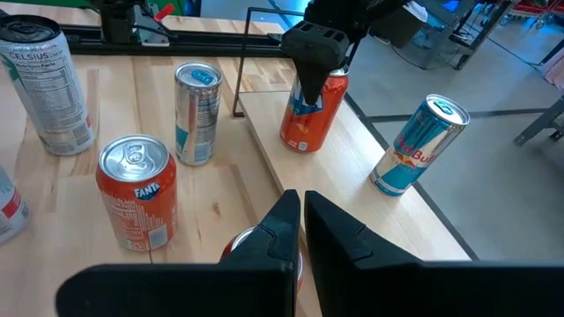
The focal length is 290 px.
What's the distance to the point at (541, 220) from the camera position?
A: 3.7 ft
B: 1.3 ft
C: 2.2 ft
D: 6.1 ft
D
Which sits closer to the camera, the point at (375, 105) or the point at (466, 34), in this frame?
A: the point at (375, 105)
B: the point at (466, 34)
A
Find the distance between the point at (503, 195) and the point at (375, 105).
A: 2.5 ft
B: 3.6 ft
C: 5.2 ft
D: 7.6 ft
B
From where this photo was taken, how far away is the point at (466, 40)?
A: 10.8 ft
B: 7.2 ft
A
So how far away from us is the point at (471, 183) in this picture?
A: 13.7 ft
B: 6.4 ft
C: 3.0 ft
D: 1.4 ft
B
